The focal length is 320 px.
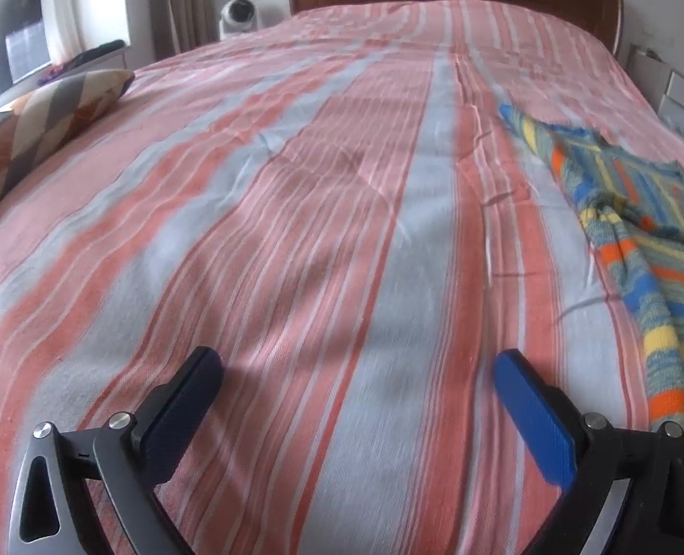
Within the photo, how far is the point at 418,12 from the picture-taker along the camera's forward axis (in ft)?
3.430

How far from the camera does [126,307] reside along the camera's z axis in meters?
0.113

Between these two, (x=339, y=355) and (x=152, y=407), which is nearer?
(x=152, y=407)

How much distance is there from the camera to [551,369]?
96mm

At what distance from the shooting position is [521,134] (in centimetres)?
22.5

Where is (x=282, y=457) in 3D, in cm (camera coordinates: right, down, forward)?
(-1.8, 5.2, 8.2)

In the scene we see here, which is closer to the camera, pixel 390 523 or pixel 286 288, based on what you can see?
pixel 390 523

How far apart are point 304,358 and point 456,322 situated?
55 mm

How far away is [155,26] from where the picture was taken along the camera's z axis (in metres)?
1.300

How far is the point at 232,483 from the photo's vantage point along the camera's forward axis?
2.98 inches

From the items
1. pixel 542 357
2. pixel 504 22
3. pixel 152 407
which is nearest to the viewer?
pixel 152 407

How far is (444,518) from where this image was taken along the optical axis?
0.068 metres

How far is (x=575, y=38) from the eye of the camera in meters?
0.826

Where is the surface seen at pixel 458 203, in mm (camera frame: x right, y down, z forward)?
(60, -38, 157)

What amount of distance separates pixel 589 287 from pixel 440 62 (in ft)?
1.645

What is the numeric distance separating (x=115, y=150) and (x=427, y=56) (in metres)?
0.538

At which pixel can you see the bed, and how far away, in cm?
(308,228), 14.4 cm

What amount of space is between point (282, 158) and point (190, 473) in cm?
17.3
